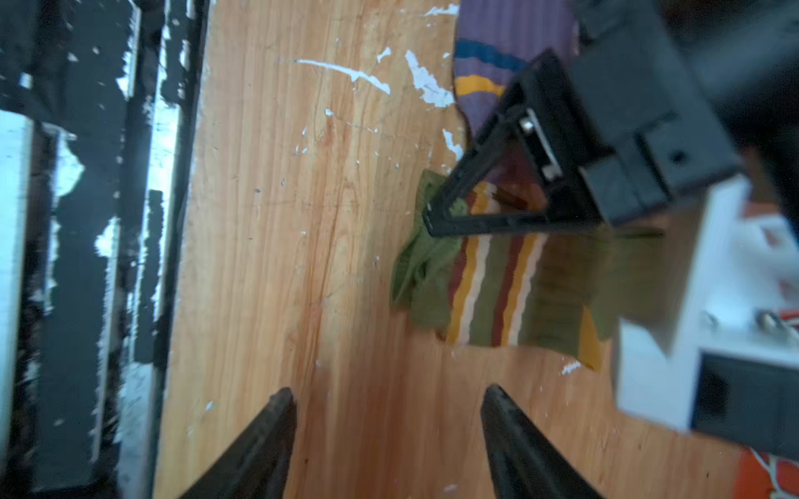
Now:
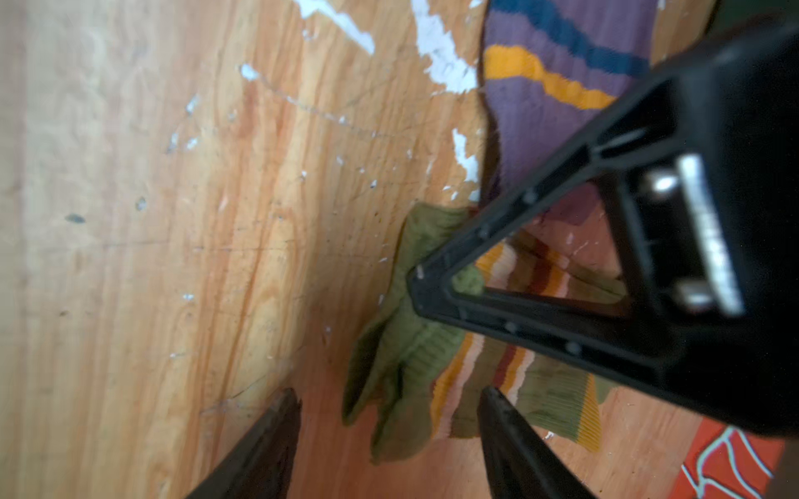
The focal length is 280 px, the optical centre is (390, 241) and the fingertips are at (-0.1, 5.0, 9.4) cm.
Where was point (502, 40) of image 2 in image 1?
[463, 73]
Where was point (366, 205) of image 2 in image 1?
[394, 179]
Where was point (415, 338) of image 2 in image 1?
[431, 249]
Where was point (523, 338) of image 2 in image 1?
[487, 226]
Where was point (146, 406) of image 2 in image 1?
[284, 296]
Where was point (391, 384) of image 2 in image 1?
[419, 273]
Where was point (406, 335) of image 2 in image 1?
[425, 247]
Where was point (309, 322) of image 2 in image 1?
[366, 252]
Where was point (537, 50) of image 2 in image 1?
[487, 74]
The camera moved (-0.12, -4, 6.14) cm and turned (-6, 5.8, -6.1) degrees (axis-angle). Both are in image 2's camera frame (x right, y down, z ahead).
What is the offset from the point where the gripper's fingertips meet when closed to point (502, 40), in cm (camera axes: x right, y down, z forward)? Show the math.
Match in image 1: (463, 73)
Lens distortion: small
With the camera's turn undone = (463, 73) rotated by (6, -5.8, 6.1) degrees = (457, 43)
Disparity in x = 457 - 502 = -45 px
Pixels from centre = 457 - 390 = 67 px
Depth = (focal length · move right - pixels from centre · move ahead) / disparity = (280 · (-0.12) - 67 · 6.14) / (-45) = (-33.6 - 411.38) / (-45) = -444.98 / (-45) = 9.9 cm
Right of the camera ≈ 4.0 cm
Down from the camera ≈ -6.7 cm
Offset = (right, down, depth) - fingertips = (4.0, -6.7, 9.9) - (-0.1, 5.0, 9.4) = (4.1, -11.7, 0.5) cm
Between the fingers? no
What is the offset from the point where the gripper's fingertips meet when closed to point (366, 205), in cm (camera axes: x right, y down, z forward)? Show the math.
Match in image 1: (394, 179)
Lens distortion: small
With the camera's turn undone = (394, 179) rotated by (6, -5.8, 6.1) degrees = (374, 147)
Disparity in y = 147 - 205 = -58 px
Pixels from centre = 147 - 241 = -94 px
Depth = (focal length · move down - pixels from centre · move ahead) / disparity = (280 · (-4) - (-94) · 6.14) / (-58) = (-1120 - (-577.16)) / (-58) = -542.84 / (-58) = 9.4 cm
Right of the camera = (x - centre x) · depth / focal length = (366 - 390) · 9.4 / 280 = -0.8 cm
Down from the camera = (y - centre y) · depth / focal length = (205 - 241) · 9.4 / 280 = -1.2 cm
Offset = (right, down, depth) - fingertips = (-0.8, -1.2, 9.4) - (-0.1, 5.0, 9.4) = (-0.7, -6.2, 0.0) cm
Between the fingers? no
